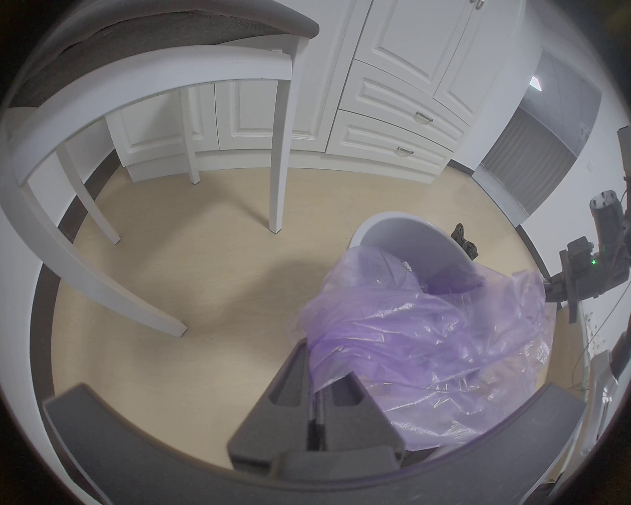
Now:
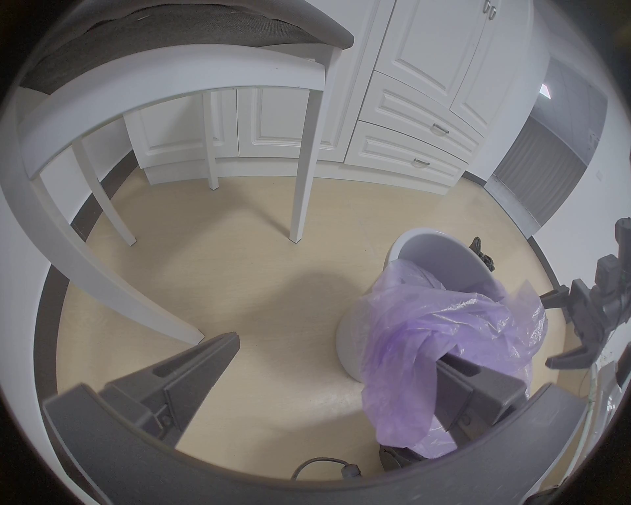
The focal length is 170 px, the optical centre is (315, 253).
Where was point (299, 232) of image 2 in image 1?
[278, 222]
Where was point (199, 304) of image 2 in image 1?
[183, 297]
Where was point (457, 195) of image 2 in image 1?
[444, 184]
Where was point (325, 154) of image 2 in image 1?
[305, 144]
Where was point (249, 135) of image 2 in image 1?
[229, 128]
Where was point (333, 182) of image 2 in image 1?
[315, 172]
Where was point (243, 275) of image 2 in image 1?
[224, 267]
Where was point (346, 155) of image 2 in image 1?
[328, 144]
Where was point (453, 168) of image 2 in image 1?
[438, 156]
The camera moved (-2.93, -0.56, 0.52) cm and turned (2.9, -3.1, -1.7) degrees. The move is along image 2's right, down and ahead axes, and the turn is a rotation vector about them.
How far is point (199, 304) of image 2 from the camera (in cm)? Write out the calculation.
Match in image 1: (183, 297)
Lens distortion: too large to triangulate
Depth by eye ≈ 31.3 cm
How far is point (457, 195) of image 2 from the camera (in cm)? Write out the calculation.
Match in image 1: (444, 184)
Lens distortion: too large to triangulate
Depth by eye ≈ 102.0 cm
